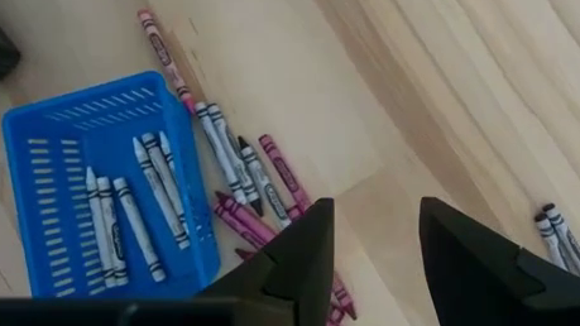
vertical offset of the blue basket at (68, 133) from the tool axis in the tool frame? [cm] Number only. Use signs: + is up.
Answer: -4.3
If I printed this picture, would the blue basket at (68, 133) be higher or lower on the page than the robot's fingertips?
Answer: higher
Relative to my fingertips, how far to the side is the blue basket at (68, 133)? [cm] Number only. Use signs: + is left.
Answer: 21.1
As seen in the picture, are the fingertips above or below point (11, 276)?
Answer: above
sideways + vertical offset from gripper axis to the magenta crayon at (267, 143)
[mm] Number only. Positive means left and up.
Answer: [65, -52]
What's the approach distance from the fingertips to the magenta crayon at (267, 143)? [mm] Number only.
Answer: 187
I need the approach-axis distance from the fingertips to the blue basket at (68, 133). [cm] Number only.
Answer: 18.6
